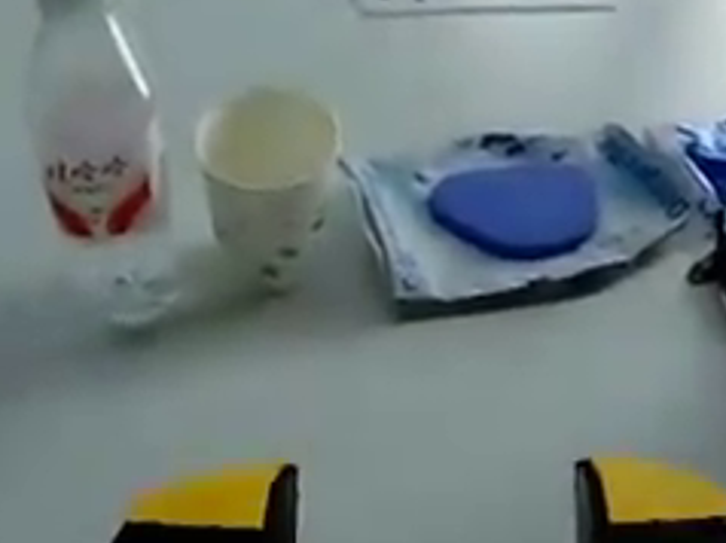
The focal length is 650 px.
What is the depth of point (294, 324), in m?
0.302
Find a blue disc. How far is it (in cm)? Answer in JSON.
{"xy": [517, 212], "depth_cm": 37.4}
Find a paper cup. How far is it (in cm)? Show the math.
Location: (266, 144)
Edge pixels: (239, 266), (279, 91)
Apparent size = sqrt((279 - 239)^2 + (266 - 91)^2) = 180 px
Actual size ≈ 8.7 cm
Distance from the camera = focal length * actual size / apparent size = 650 * 8.7 / 180 = 31.4 cm
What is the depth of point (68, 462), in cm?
22.1
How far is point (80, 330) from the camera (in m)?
0.272
